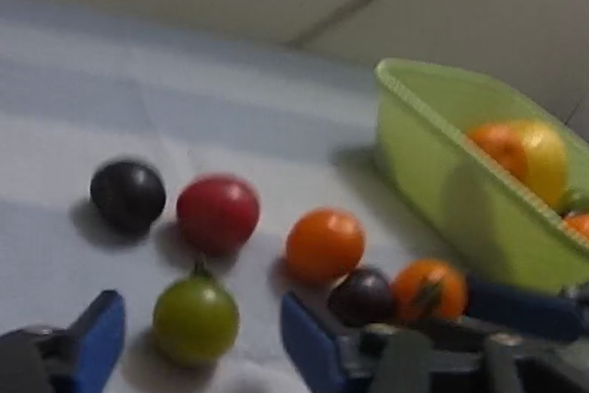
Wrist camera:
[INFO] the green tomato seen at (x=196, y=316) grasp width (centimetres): 2.5
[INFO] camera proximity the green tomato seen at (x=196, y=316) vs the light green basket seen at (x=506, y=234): green tomato
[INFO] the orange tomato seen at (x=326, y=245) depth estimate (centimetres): 19.5
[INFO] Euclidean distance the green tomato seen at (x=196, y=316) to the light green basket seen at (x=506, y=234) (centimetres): 15.7
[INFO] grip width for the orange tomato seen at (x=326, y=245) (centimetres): 2.9
